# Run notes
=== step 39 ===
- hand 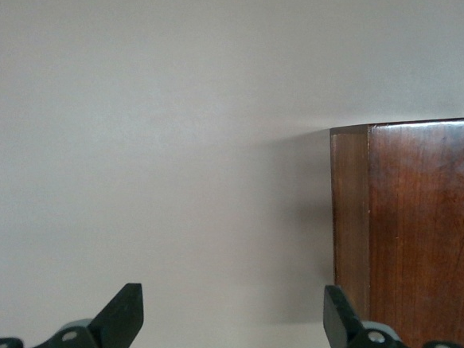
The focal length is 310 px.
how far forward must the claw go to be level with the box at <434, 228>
Something like 247 mm.
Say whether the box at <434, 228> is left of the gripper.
nope
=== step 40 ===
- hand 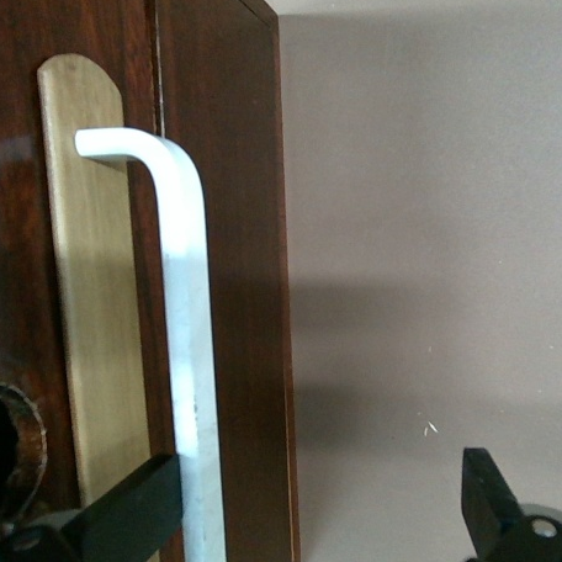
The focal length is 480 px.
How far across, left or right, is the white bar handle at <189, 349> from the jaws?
Approximately 34 mm left.
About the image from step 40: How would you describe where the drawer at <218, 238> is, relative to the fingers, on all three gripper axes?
48 mm left, 82 mm up and 54 mm forward.
